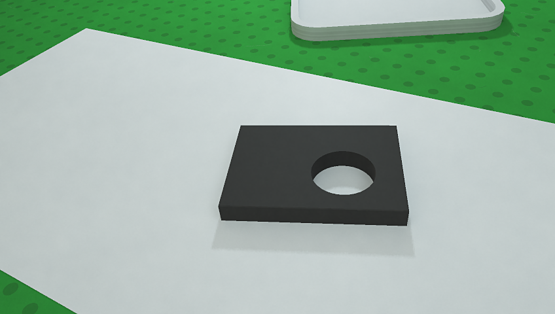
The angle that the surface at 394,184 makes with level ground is 0 deg.
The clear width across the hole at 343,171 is 0.039 meters.
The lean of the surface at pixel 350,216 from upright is 0 deg.
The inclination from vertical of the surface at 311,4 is 90 deg.
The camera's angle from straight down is 50 deg.
